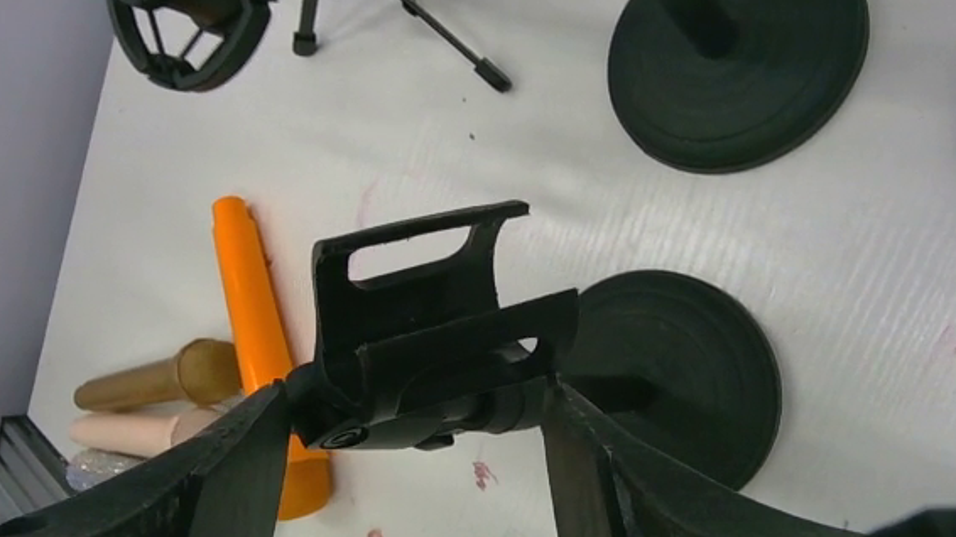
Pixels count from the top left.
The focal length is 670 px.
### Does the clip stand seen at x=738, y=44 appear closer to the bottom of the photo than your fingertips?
No.

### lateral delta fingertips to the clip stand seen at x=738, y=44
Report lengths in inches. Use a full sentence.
In the left-right direction, the clip stand seen at x=738, y=44 is displaced from the claw by 5.3 inches right.

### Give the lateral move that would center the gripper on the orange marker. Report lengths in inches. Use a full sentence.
Compared with the fingertips, the orange marker sits off to the side by 4.5 inches left.

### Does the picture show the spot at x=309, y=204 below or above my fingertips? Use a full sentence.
The spot at x=309, y=204 appears above the fingertips in the picture.

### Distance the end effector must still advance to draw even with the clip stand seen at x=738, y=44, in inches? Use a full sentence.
The approach depth from the fingertips to the clip stand seen at x=738, y=44 is about 7.5 inches.

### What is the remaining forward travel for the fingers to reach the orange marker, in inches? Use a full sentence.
For the fingertips to be even with the orange marker, the arm must advance 7.3 inches.

